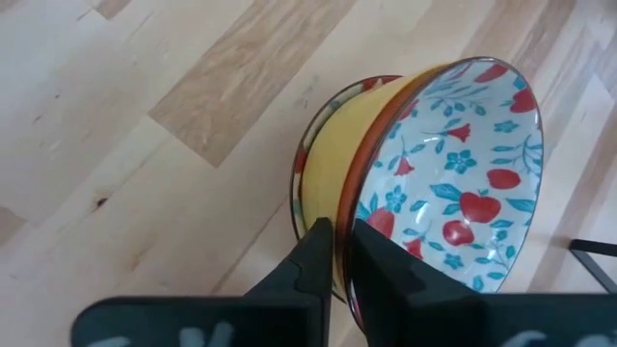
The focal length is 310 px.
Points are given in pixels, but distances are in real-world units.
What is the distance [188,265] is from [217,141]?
7.1cm

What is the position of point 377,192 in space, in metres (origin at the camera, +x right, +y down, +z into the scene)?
(0.034, 0.008, 0.160)

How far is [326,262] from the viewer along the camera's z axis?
0.243ft

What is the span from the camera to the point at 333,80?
20.6 cm

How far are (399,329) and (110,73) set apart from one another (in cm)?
17.8

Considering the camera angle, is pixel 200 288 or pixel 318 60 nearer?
pixel 200 288

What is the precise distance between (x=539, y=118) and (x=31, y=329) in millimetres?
256

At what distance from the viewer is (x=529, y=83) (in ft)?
0.901

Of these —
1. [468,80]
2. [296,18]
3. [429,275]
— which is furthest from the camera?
[296,18]

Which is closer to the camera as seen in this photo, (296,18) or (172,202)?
(172,202)

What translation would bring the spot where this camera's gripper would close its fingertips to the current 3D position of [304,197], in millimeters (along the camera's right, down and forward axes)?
(-13, -10, 21)

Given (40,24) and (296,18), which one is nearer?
(40,24)

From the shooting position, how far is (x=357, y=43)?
0.700 ft

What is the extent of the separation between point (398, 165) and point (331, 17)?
11.3 centimetres

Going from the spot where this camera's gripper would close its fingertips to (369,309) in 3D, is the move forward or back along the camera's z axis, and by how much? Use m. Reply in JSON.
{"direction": "back", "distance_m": 0.028}

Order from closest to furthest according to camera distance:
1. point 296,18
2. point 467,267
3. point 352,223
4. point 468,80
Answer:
point 352,223, point 468,80, point 467,267, point 296,18

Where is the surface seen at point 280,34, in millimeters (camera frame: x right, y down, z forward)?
(-19, -89, 194)

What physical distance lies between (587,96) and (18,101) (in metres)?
0.439

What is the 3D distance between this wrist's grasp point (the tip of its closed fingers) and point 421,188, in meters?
0.079

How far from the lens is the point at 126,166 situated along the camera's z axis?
163 mm

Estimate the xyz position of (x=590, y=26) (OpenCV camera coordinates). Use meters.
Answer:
(0.276, -0.149, 0.308)

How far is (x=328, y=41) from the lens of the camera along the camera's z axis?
206mm

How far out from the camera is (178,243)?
0.171m

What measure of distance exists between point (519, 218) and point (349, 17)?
16.0 centimetres

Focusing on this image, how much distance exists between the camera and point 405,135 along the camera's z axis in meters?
0.160

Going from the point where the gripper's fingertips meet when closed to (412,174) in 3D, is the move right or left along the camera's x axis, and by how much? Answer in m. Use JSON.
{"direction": "right", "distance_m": 0.044}

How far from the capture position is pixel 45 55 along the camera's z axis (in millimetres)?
152
